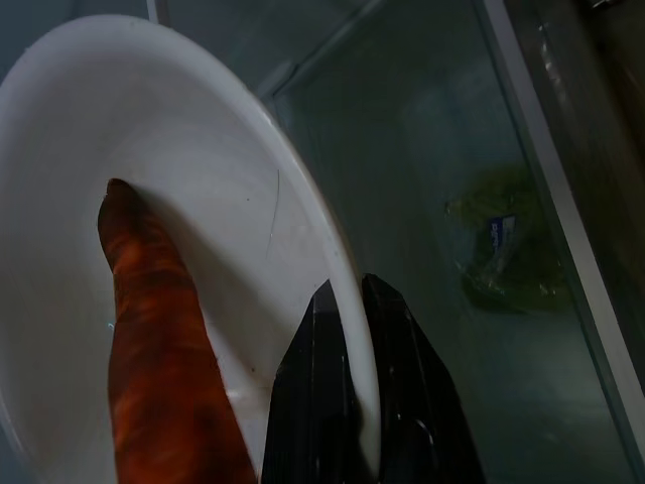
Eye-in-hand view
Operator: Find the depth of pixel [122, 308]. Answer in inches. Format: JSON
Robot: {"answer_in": 4.4}
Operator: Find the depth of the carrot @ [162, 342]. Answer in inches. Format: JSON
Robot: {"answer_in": 4.0}
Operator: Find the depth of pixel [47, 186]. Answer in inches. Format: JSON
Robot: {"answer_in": 5.5}
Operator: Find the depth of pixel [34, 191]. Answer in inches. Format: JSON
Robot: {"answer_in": 5.5}
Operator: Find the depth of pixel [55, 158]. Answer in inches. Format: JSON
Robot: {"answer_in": 5.3}
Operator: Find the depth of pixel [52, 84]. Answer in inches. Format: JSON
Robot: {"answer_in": 4.2}
